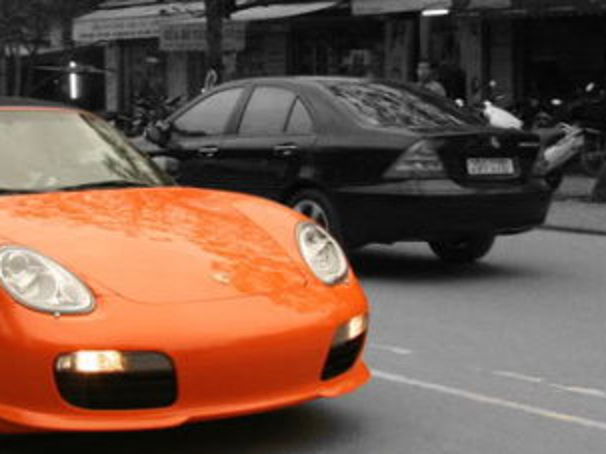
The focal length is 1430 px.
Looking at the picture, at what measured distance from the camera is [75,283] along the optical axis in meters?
4.98

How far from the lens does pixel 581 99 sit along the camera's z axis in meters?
22.7

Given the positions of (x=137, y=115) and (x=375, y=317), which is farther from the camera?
(x=137, y=115)

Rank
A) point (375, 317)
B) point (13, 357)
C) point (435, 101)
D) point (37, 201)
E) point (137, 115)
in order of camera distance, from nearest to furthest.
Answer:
point (13, 357), point (37, 201), point (375, 317), point (435, 101), point (137, 115)

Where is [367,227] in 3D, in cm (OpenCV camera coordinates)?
(44, 0, 990)

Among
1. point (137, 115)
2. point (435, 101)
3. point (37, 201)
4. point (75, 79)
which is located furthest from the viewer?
point (75, 79)

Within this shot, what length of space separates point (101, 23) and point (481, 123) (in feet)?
79.0

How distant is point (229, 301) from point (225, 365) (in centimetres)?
26

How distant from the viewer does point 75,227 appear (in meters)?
5.37

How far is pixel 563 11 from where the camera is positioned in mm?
22301

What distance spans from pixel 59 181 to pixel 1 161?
0.86ft

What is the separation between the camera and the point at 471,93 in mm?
25386

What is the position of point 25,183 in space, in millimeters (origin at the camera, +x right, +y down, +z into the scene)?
(-1177, -187, 6067)

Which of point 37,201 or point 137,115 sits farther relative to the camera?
point 137,115

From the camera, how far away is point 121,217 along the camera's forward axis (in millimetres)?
5590

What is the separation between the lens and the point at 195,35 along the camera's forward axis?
22.9 metres

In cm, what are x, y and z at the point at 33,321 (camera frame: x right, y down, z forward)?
(-91, 32, 484)

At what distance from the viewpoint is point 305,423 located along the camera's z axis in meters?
5.69

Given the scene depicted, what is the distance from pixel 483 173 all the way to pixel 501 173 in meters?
0.18

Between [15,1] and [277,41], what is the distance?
22.2 ft

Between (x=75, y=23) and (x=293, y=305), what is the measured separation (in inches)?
1199

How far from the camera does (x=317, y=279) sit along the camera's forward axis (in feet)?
18.1

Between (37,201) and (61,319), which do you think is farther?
(37,201)
